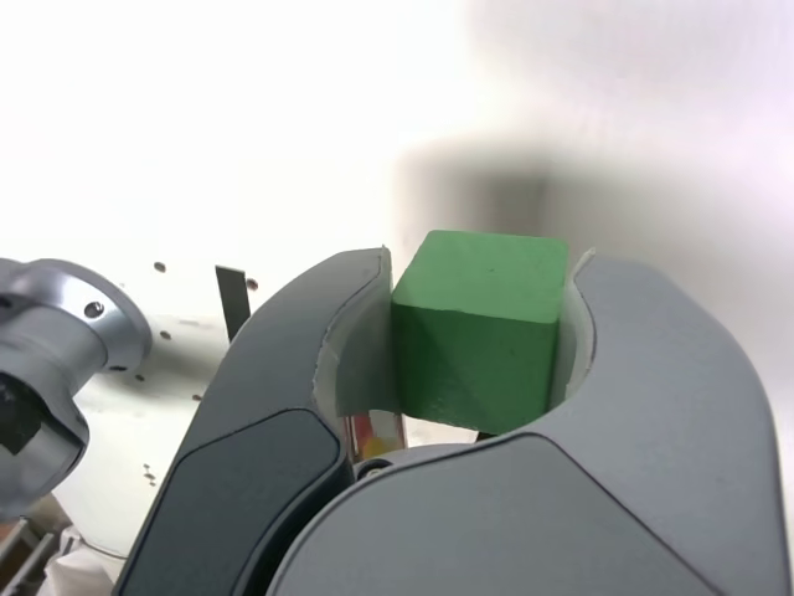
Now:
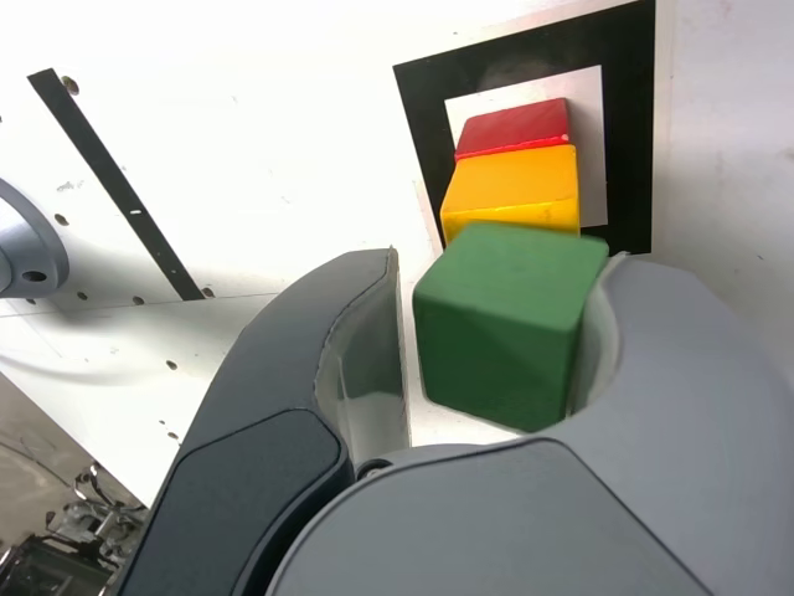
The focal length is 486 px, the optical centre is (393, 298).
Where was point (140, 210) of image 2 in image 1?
hidden
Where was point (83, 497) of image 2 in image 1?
out of view
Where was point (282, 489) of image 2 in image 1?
on the gripper
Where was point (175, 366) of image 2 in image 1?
hidden
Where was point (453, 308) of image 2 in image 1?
moved
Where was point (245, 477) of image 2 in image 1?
on the gripper
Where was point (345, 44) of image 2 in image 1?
hidden
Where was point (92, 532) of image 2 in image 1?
out of view
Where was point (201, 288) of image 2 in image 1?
hidden
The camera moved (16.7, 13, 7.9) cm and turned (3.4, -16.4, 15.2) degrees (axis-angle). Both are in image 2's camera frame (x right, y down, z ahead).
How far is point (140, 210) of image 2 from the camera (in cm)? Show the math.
Same point in image 1: hidden, so can't triangulate
Depth by eye ≈ 28.7 cm
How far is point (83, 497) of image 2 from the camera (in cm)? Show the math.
Same point in image 1: out of view, so can't triangulate
Depth by eye ≈ 253.5 cm
